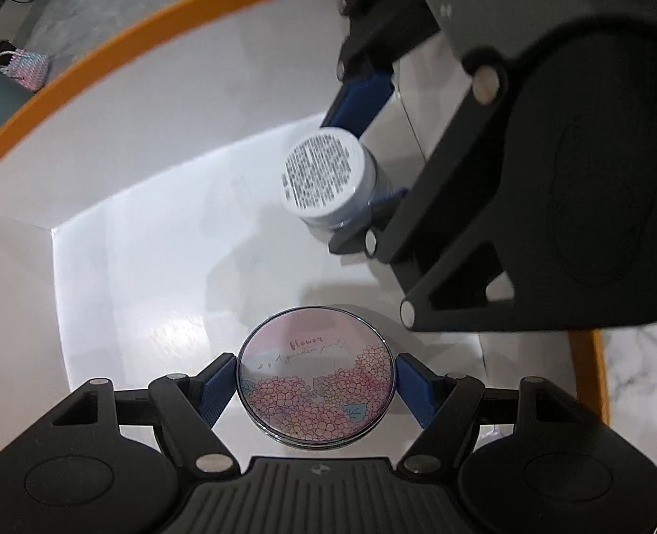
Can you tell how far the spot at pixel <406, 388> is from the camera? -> That's 13.0 cm.
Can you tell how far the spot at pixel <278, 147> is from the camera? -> That's 20.3 cm.
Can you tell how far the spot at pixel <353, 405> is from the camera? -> That's 12.9 cm.
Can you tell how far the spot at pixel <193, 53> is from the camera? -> That's 14.1 cm.
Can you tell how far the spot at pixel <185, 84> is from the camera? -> That's 15.8 cm.
